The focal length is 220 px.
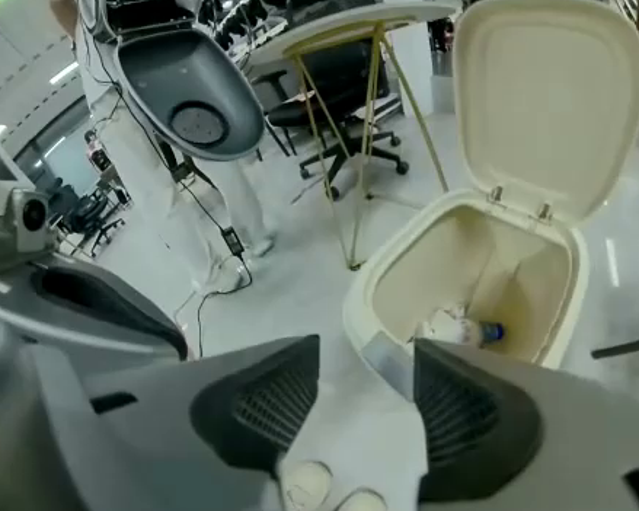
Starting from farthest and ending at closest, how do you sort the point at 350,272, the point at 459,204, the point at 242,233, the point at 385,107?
the point at 385,107
the point at 242,233
the point at 350,272
the point at 459,204

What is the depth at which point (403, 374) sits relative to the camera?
16.9cm

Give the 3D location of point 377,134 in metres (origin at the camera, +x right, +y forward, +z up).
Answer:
(0.349, 1.236, 0.769)

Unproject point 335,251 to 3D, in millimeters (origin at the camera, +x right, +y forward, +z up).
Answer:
(64, 899, 17)

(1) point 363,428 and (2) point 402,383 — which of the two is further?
(1) point 363,428

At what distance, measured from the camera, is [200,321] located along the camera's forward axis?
36.19 inches

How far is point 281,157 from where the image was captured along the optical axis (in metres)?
1.84

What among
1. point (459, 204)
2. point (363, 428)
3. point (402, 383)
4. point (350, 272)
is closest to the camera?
point (402, 383)

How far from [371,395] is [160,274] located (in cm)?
134.8

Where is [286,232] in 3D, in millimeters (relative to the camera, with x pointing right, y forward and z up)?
(-168, 1102, 114)

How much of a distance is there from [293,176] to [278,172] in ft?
0.68

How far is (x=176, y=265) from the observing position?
1251 millimetres

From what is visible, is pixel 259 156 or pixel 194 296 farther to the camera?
pixel 259 156

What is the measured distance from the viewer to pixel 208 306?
95.5 centimetres

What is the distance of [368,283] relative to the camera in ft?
0.81

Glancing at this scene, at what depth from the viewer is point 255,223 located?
1.00 meters

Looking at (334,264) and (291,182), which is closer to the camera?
(334,264)

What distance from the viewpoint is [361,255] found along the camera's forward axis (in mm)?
831

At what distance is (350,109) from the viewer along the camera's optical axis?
0.80m

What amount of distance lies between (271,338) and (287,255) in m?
0.37

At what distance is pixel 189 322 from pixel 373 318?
0.98 meters

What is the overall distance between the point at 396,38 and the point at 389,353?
2100 millimetres

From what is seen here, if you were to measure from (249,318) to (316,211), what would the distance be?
597mm
